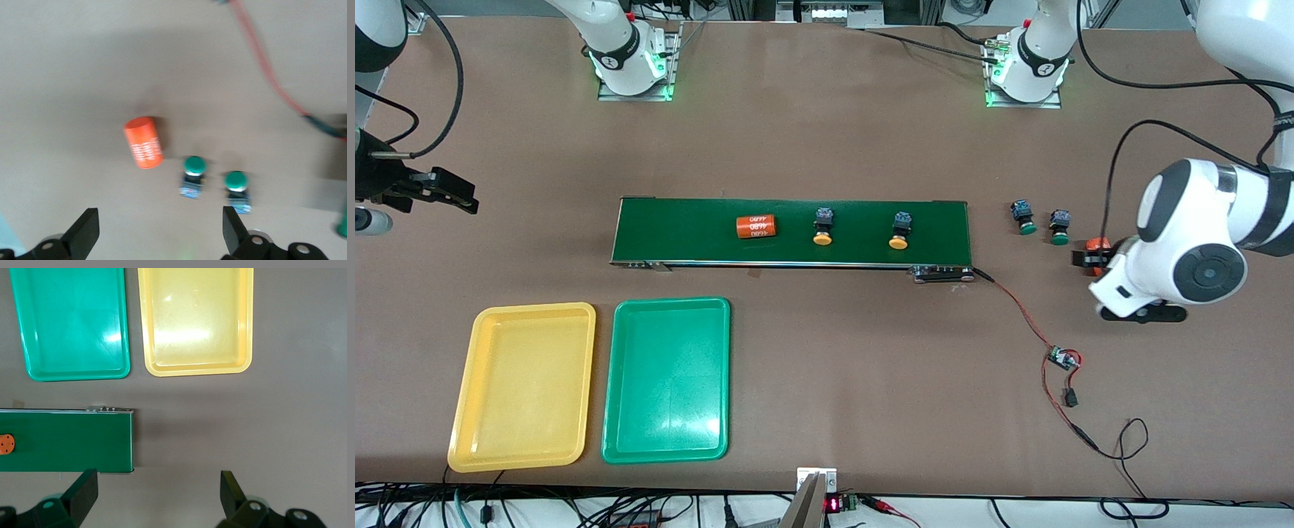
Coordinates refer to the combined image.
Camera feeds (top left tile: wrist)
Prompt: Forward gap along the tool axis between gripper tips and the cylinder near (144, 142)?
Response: 18.2 cm

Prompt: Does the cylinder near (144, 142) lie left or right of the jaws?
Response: Left

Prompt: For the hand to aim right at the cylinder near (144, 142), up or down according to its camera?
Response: Up

